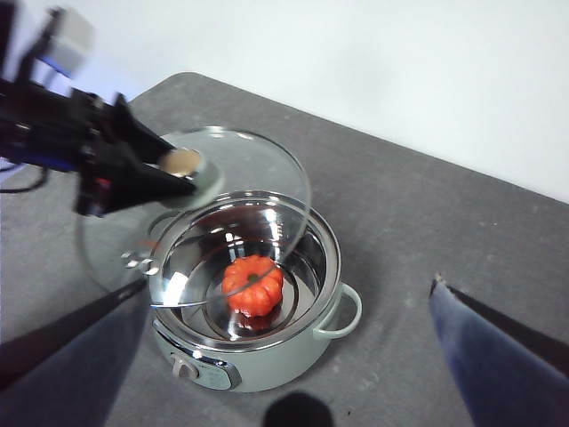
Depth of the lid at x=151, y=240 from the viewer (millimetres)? 522 mm, roughly.
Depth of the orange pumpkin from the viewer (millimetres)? 510 mm, roughly.
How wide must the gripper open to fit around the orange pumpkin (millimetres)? Around 76 mm across.
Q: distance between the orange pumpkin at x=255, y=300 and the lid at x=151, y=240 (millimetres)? ~156 mm
